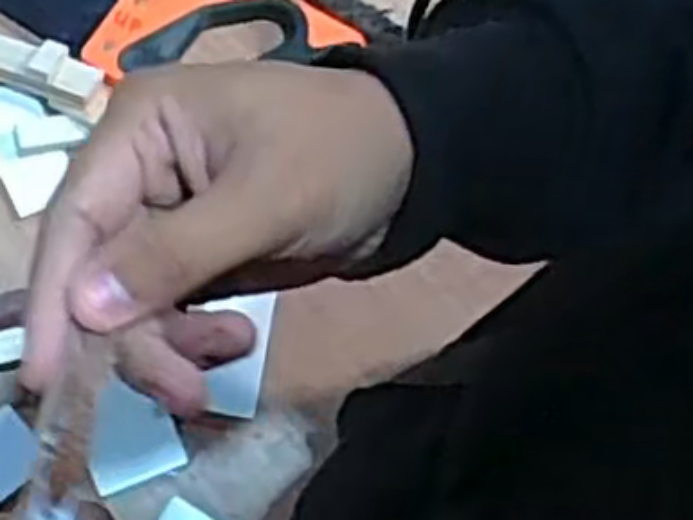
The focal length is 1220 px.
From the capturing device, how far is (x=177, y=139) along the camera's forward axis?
1.073 ft

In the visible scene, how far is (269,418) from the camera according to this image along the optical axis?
0.732 metres

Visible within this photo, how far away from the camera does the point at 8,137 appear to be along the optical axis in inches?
29.25

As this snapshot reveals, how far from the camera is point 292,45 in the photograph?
0.785m

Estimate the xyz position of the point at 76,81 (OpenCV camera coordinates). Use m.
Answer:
(-0.167, -0.111, 0.745)

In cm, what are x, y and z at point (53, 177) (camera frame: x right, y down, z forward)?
(-18.1, -5.1, 73.9)

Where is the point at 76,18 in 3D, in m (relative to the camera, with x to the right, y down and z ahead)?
(-0.172, -0.155, 0.768)

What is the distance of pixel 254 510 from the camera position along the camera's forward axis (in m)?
0.711

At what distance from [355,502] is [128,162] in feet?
0.837

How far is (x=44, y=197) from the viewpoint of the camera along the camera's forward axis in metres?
0.738

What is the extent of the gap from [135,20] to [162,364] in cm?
49.8

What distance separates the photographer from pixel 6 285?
2.353ft

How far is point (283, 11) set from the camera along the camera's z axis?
30.97 inches

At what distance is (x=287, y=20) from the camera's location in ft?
2.587
